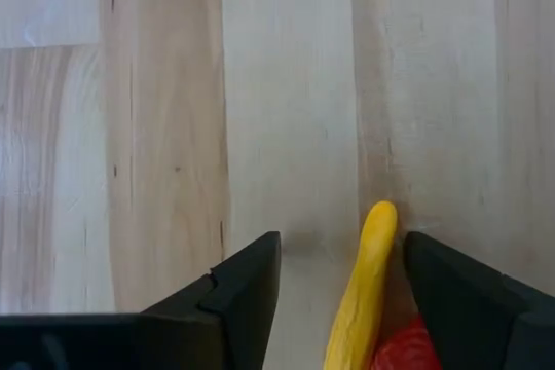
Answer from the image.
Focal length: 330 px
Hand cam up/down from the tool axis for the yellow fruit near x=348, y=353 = down
